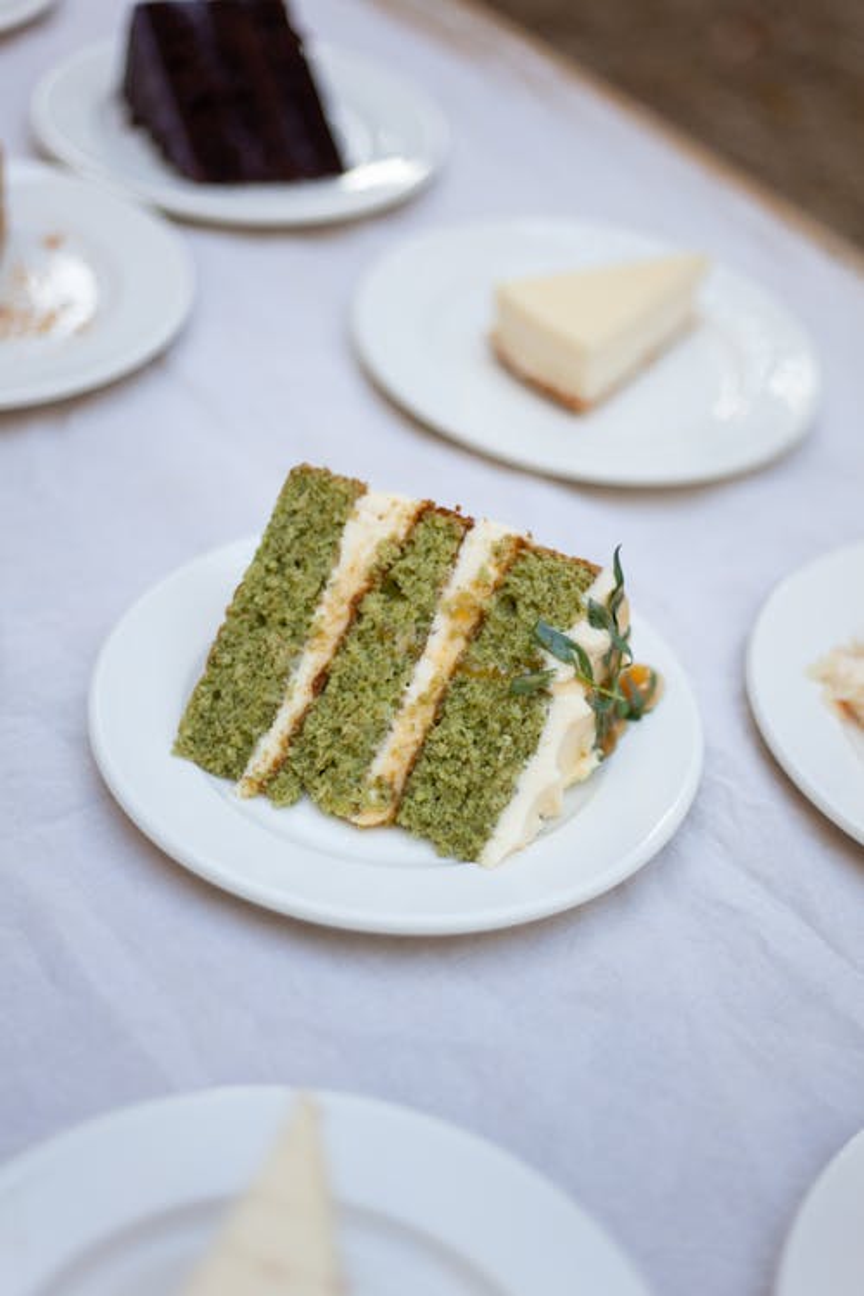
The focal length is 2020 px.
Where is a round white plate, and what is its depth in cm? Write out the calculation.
Location: (339, 851)
Edge pixels: (90, 731), (655, 851)
Size in pixels = sqrt((655 - 90)**2 + (851 - 731)**2) = 578 px
True size ~ 15.9 cm
Distance = focal length * true size / size in pixels = 2020 * 15.9 / 578 = 55.6 cm
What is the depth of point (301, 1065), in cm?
51.8
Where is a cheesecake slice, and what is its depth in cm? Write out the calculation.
Location: (593, 324)
Edge pixels: (498, 356), (704, 273)
Size in pixels = sqrt((704 - 498)**2 + (356 - 273)**2) = 222 px
True size ~ 8.4 cm
Distance = focal length * true size / size in pixels = 2020 * 8.4 / 222 = 76.4 cm
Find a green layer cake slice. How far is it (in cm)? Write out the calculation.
Location: (410, 669)
Edge pixels: (216, 638), (624, 700)
Size in pixels = sqrt((624 - 216)**2 + (700 - 638)**2) = 413 px
True size ~ 12.0 cm
Distance = focal length * true size / size in pixels = 2020 * 12.0 / 413 = 58.7 cm
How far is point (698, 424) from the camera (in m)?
0.749
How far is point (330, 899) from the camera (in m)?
0.527
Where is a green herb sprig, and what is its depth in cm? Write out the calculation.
Location: (614, 664)
Edge pixels: (607, 749), (617, 546)
Size in pixels = sqrt((617 - 607)**2 + (749 - 546)**2) = 203 px
True size ~ 5.8 cm
Distance = focal length * true size / size in pixels = 2020 * 5.8 / 203 = 57.7 cm
